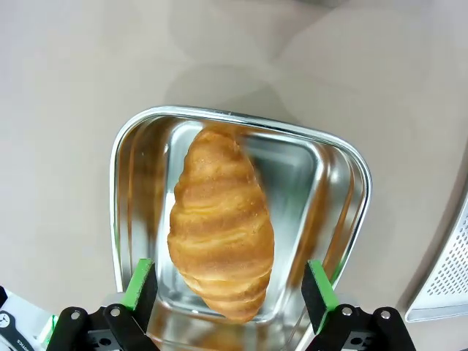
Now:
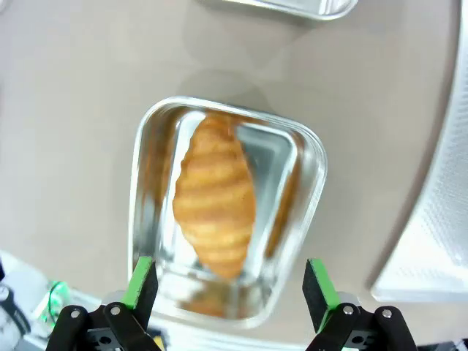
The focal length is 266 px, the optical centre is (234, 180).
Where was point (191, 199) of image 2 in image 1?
[191, 239]
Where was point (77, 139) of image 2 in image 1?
[52, 163]
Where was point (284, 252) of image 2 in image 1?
hidden
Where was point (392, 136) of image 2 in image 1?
[432, 138]
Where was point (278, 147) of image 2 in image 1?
[300, 160]
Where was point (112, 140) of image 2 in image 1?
[91, 163]
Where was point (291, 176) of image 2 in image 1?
[316, 197]
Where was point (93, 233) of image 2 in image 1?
[84, 268]
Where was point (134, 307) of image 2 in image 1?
on the gripper
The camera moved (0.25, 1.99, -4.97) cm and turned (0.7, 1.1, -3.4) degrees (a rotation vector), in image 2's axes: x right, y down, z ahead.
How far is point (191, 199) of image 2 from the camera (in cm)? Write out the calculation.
Same point in image 1: (191, 239)
Lens distortion: small
Without the rotation = (191, 239) rotated by (-0.7, -1.1, 3.4) degrees = (182, 240)
Parallax in y = 240 - 199 = 41 px
Pixels from centre = 240 - 180 = 60 px
Depth = (focal length · move down - pixels from centre · move ahead) / parallax = (266 · 1.99 - 60 · (-4.97)) / 41 = (529.34 - (-298.2)) / 41 = 827.54 / 41 = 20.2 cm
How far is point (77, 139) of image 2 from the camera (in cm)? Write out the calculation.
Same point in image 1: (52, 163)
Lens distortion: too large to triangulate
Depth ≈ 23.2 cm
